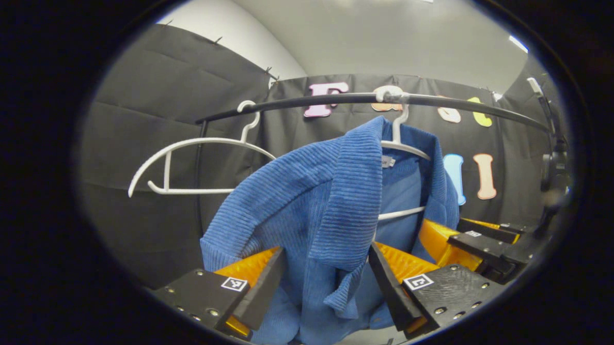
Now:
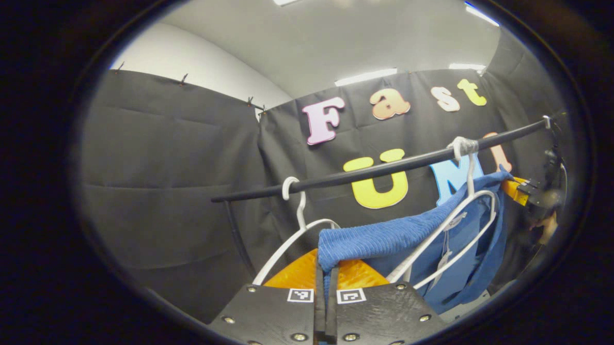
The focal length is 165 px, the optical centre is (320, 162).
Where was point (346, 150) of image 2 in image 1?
[335, 129]
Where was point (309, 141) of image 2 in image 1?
[306, 113]
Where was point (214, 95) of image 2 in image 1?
[238, 57]
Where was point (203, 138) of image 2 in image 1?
[216, 89]
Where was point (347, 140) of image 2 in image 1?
[339, 120]
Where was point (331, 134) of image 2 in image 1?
[327, 112]
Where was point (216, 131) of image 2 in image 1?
[229, 87]
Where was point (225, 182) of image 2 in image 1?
[220, 130]
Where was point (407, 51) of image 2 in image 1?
[434, 64]
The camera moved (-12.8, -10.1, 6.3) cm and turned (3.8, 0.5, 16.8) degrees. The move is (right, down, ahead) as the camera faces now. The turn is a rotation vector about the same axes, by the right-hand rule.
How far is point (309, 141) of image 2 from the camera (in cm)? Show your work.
Match in image 1: (306, 113)
Lens distortion: too large to triangulate
Depth by eye ≈ 100.7 cm
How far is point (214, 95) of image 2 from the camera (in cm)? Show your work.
Match in image 1: (238, 57)
Lens distortion: too large to triangulate
Depth by eye ≈ 90.5 cm
